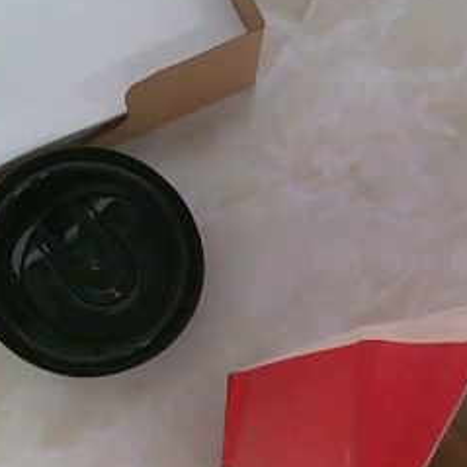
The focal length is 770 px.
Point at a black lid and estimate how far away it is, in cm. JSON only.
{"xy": [86, 266], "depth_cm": 31.5}
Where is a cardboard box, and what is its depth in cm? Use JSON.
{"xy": [217, 73], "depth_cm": 32.1}
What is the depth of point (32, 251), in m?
0.310
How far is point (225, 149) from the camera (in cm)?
35.1
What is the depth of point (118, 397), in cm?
33.2
